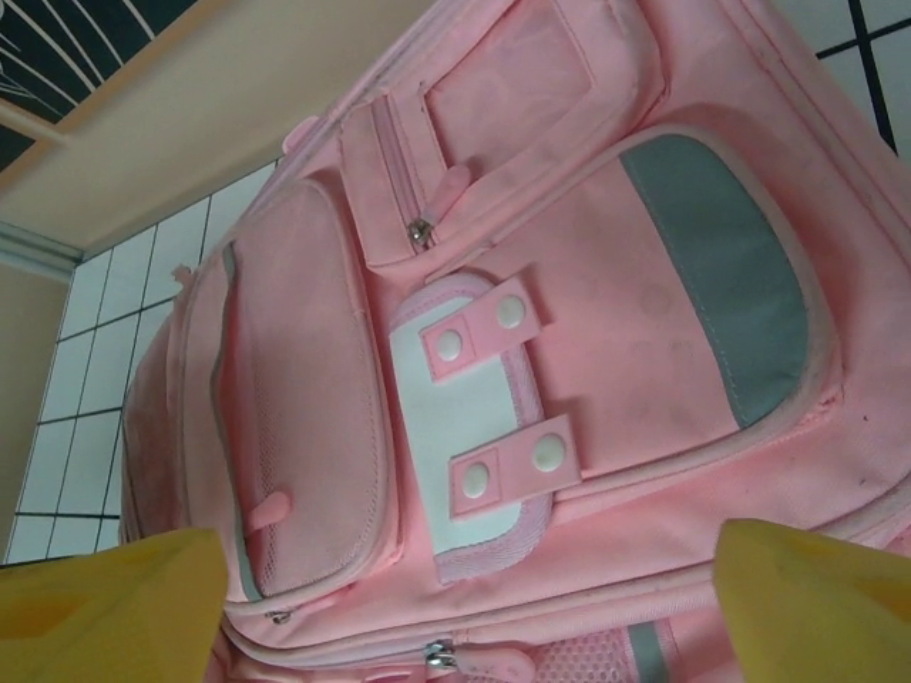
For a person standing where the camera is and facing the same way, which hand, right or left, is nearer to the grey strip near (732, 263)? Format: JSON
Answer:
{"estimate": "right"}
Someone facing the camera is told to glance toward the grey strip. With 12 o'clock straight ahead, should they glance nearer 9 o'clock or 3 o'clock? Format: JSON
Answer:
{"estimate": "9 o'clock"}
